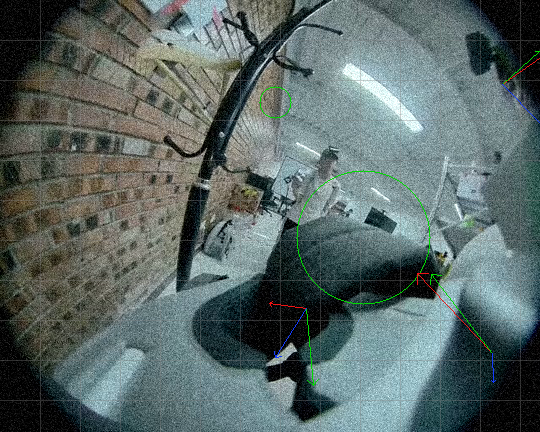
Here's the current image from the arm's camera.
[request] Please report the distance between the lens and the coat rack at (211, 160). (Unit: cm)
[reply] The camera is 26 centimetres from the coat rack at (211, 160).
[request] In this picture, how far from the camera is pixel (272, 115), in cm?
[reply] The depth is 181 centimetres.
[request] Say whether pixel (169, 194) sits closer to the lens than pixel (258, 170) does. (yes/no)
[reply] yes
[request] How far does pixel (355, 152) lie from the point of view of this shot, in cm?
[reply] 305 centimetres or so.
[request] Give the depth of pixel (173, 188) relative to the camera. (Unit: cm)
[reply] Maybe 58 centimetres.
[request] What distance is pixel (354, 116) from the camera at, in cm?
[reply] Around 181 centimetres.
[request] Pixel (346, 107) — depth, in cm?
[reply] About 168 centimetres from the camera.
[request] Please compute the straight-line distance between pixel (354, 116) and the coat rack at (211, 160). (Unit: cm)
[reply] About 291 centimetres.
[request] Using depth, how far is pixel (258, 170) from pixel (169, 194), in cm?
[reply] My estimate is 226 centimetres.
